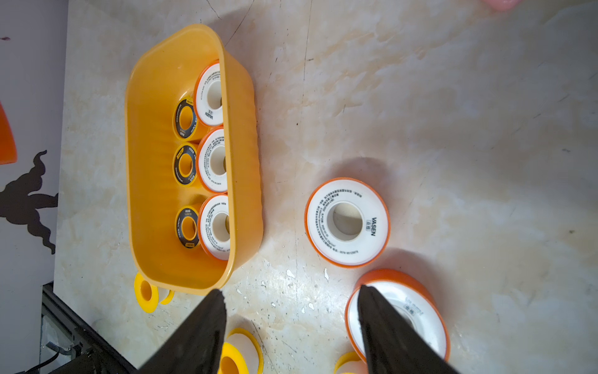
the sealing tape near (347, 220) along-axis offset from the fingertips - 10.3 centimeters
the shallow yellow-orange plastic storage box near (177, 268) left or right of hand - left
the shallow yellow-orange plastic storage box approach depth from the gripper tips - 11.5 centimeters
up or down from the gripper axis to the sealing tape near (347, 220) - down
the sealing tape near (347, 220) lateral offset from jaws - right: 5.2 centimeters
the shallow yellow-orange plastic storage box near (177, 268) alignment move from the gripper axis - left: 13.7 centimeters / down: 10.9 centimeters
